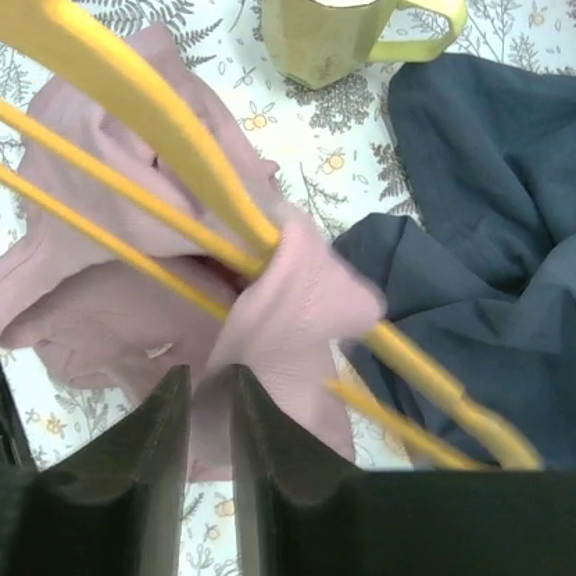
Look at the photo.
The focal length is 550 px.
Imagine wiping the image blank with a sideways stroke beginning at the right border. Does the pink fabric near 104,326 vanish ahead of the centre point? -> no
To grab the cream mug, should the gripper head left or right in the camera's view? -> right
